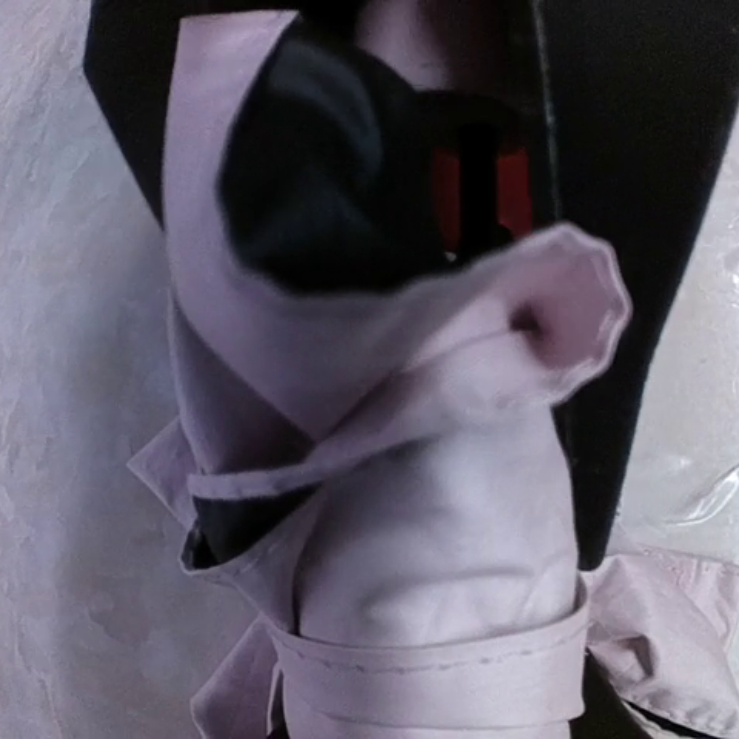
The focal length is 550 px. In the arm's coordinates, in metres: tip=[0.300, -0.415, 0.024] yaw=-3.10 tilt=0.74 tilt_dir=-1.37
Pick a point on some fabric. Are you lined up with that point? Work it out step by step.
Fabric: at (419, 593)
Spot straight below the gripper: (465, 621)
Offset right in the image ~ 0.005 m (measured in the arm's xy plane; from this camera angle, the point appears left of the landing spot)
Offset up in the image ~ 0.016 m
Image right, in the arm's axes = (cos(yaw), sin(yaw)) = (cos(-3.10), sin(-3.10)) = (-0.999, -0.042)
Image up, in the arm's axes = (-sin(yaw), cos(yaw)) = (0.042, -0.999)
Move = offset right * image right + offset up * image up = 0.005 * (-0.999, -0.042) + 0.016 * (0.042, -0.999) = (-0.004, -0.016) m
Target = tip + move = (0.300, -0.415) + (-0.004, -0.016) = (0.296, -0.431) m
Distance to move = sqrt((-0.004)**2 + (-0.016)**2) = 0.016 m
Lined up (within 0.02 m)? 0.016 < 0.02, so yes
